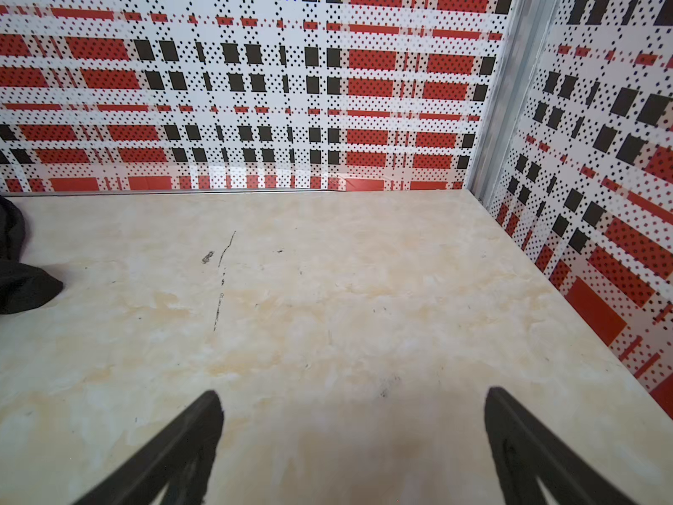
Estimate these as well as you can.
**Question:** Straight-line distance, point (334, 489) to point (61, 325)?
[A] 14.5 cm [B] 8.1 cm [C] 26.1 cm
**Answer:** C

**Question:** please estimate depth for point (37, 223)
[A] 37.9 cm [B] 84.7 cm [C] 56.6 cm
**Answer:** A

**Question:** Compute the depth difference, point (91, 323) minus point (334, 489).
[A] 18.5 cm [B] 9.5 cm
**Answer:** B

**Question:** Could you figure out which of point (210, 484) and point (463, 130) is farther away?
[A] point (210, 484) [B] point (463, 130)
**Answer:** B

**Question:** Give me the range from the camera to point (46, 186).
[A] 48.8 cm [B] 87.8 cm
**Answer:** A

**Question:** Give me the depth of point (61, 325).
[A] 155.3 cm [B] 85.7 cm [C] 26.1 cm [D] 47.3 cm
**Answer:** C

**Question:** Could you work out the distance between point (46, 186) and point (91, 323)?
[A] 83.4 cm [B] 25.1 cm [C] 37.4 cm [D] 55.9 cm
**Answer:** C

